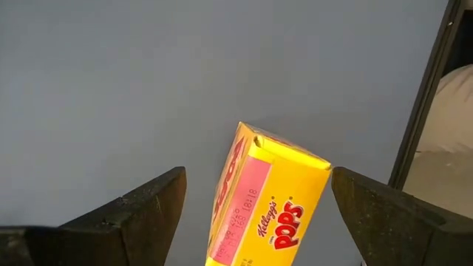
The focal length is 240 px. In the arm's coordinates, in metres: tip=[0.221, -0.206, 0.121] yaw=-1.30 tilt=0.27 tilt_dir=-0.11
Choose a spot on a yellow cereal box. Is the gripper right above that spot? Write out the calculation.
Yellow cereal box: at (275, 176)
Going straight down, the gripper lands at: (260, 176)
Error right in the picture ≈ 0.007 m
Error up in the picture ≈ 0.000 m
Picture right, in the arm's axes = (cos(yaw), sin(yaw)) = (cos(-1.30), sin(-1.30)) = (0.267, -0.964)
Picture up, in the arm's axes = (-sin(yaw), cos(yaw)) = (0.964, 0.267)
Move = error right × picture right + error up × picture up = 0.007 × (0.267, -0.964) + 0.000 × (0.964, 0.267) = (0.002, -0.007) m
Goal = tip + move = (0.221, -0.206) + (0.002, -0.007) = (0.223, -0.213) m
Length of the move = √(0.002² + (-0.007)²) = 0.007 m
Lined up (within 0.02 m)? 0.007 < 0.02, so yes
